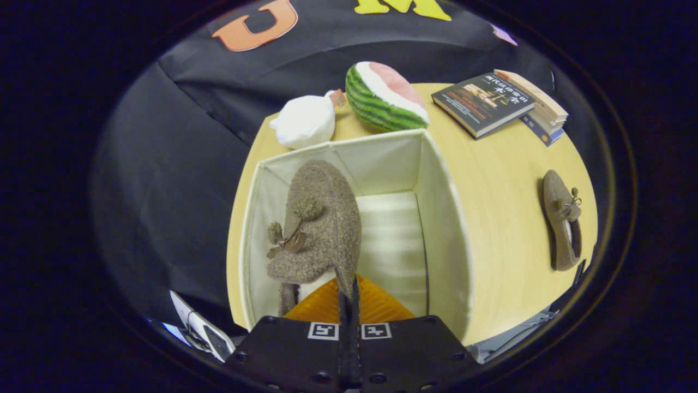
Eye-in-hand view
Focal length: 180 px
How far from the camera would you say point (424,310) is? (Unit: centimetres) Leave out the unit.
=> 19.8
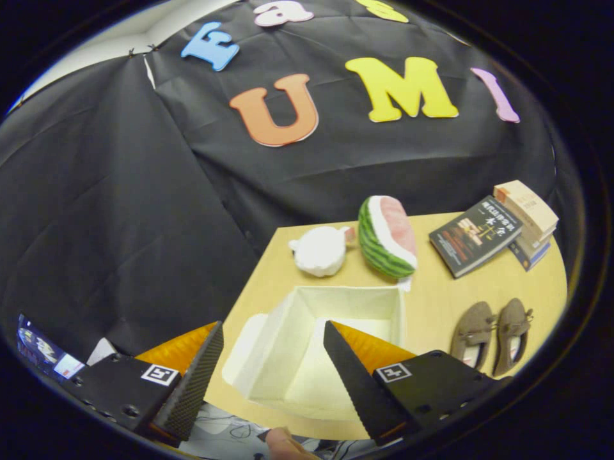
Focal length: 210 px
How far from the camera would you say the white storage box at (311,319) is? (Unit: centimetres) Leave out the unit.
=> 41.5
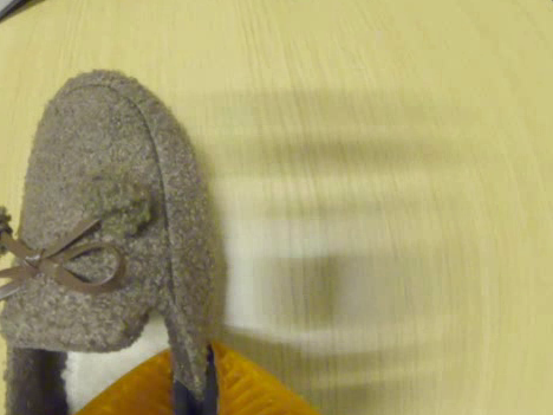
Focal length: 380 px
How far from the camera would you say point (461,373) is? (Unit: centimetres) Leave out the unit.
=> 17.7
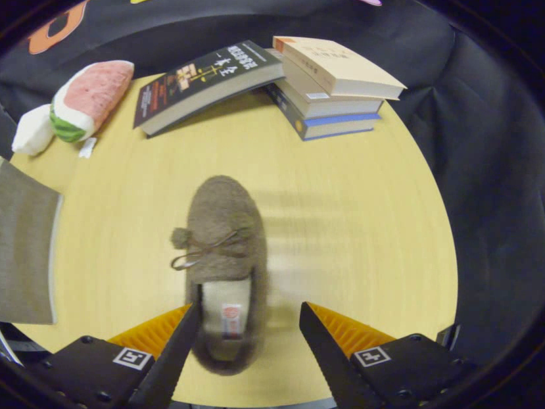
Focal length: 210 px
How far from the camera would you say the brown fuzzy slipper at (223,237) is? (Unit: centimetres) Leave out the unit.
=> 17.1
